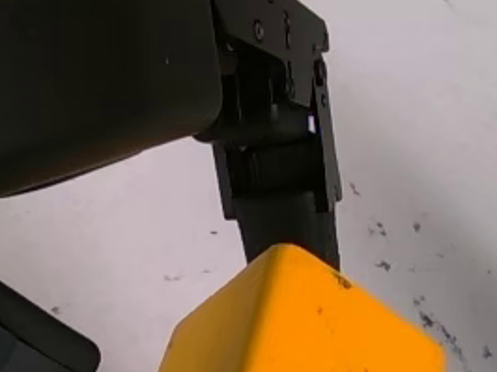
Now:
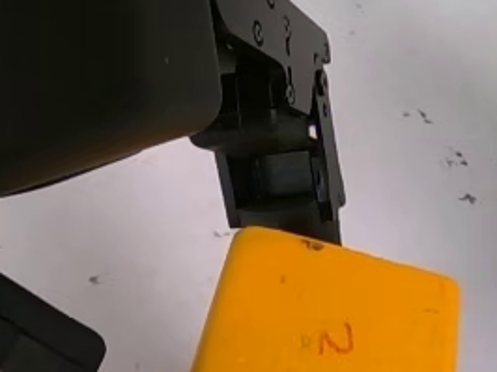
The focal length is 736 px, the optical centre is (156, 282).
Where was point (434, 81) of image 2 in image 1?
[365, 158]
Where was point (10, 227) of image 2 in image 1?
out of view
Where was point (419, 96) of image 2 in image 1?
[351, 171]
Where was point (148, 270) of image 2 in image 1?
[107, 306]
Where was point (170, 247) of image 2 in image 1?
[128, 287]
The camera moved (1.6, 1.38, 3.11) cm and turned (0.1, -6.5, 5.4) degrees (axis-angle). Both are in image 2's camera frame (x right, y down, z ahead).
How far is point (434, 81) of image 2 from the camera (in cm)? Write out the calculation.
In image 1: (365, 158)
Lens distortion: small
With the camera's turn undone = (365, 158) rotated by (-0.1, 6.5, -5.4) degrees = (445, 131)
Parallax in y = 131 - 81 = 50 px
Pixels from centre = 131 - 282 = -151 px
Depth = (focal length * move down - pixels from centre * move ahead) / parallax = (736 * 1.38 - (-151) * 3.11) / 50 = (1015.68 - (-469.61)) / 50 = 1485.29 / 50 = 29.7 cm
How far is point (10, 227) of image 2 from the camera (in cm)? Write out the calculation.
In image 1: out of view, so can't triangulate
Depth: about 24.7 cm
